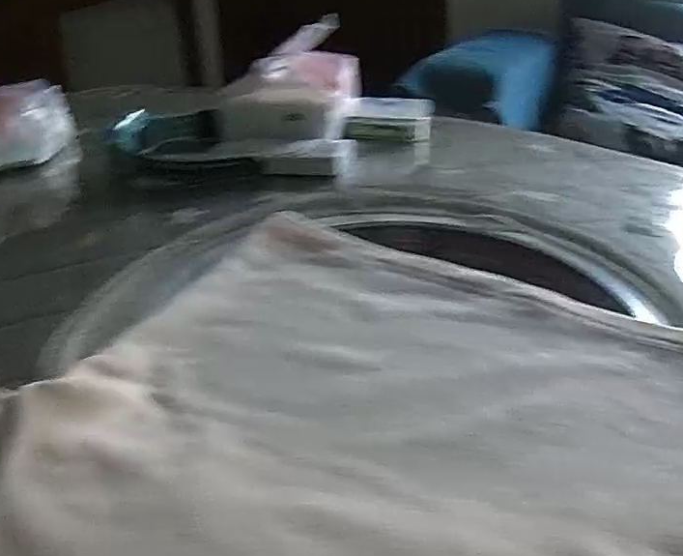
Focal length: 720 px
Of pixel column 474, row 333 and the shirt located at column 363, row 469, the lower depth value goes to the shirt located at column 363, row 469.
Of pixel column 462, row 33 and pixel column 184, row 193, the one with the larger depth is pixel column 462, row 33.
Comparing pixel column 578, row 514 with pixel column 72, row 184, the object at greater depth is pixel column 72, row 184.
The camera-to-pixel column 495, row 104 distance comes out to 1426 millimeters.
